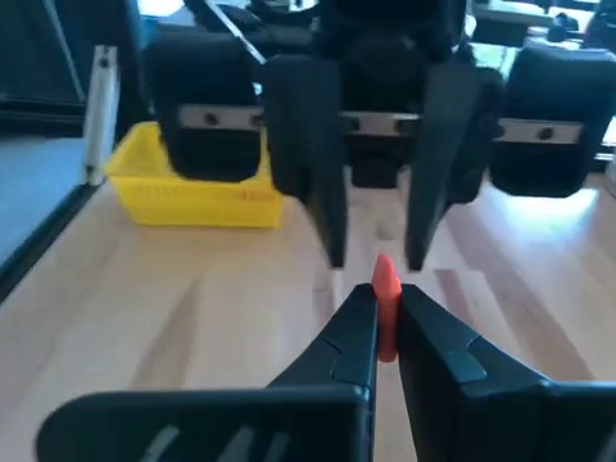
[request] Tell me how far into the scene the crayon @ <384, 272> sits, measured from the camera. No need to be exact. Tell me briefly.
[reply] It's about 10 cm away.
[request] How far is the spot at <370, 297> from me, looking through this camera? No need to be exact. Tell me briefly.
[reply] The camera is 10 cm from the spot at <370, 297>.
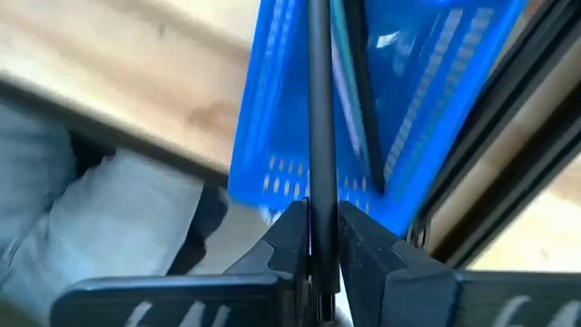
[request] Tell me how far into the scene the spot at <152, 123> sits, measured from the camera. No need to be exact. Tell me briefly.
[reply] It's about 22 cm away.
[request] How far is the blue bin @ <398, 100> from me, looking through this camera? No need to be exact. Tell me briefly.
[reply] The camera is 20 cm from the blue bin @ <398, 100>.
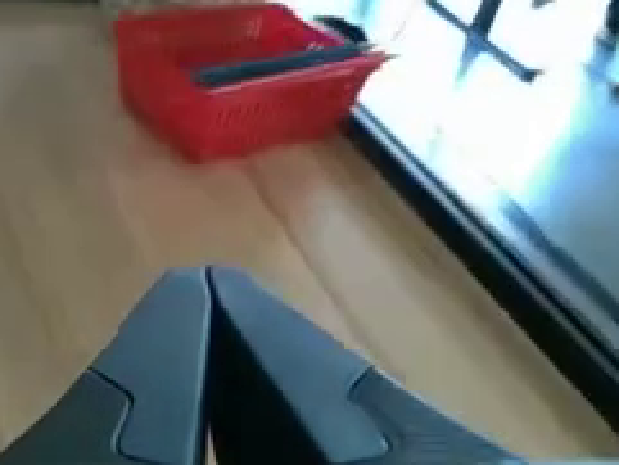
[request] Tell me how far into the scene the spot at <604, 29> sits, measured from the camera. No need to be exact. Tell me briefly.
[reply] It's about 386 cm away.
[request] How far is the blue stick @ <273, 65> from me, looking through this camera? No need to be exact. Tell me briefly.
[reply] The camera is 56 cm from the blue stick @ <273, 65>.
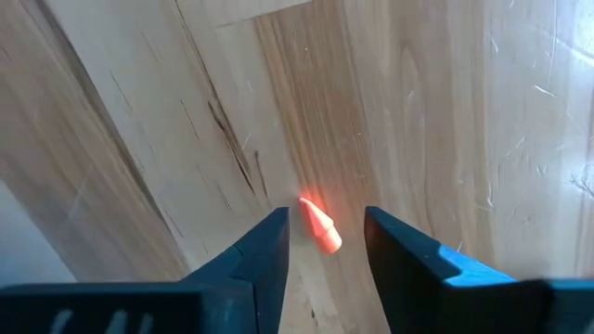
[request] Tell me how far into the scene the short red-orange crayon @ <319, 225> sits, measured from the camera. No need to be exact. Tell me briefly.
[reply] It's about 13 cm away.
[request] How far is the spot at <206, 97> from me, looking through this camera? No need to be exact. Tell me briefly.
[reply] The camera is 11 cm from the spot at <206, 97>.
